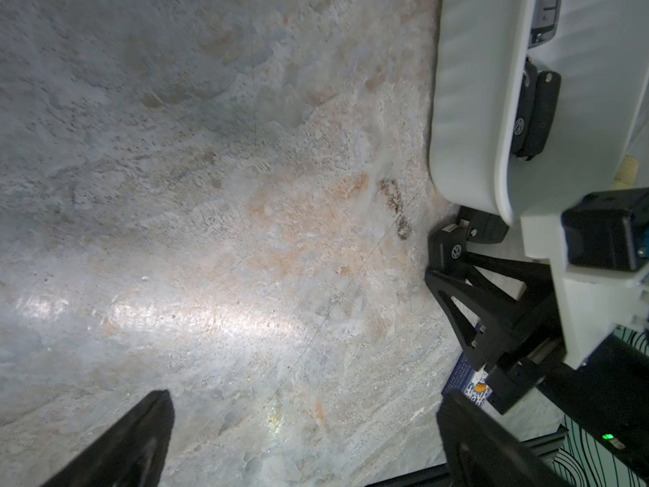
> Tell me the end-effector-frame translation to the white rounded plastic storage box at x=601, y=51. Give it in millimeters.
Go 234 mm right, 120 mm up and 194 mm forward.
